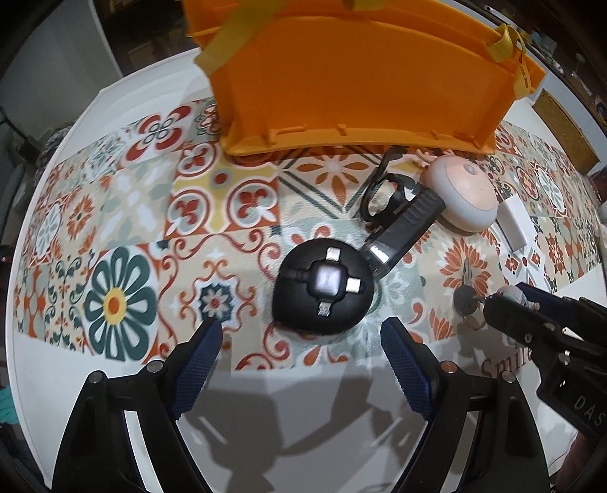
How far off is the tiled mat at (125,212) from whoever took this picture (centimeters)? roughly 16.7 centimeters
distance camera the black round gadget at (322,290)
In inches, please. roughly 4.6 inches
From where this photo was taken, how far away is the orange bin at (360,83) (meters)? roughly 0.128 meters
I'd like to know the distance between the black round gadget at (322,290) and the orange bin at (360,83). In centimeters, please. roughly 14.4 centimeters
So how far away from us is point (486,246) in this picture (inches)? roughly 6.1 inches
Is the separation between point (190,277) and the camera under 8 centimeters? no
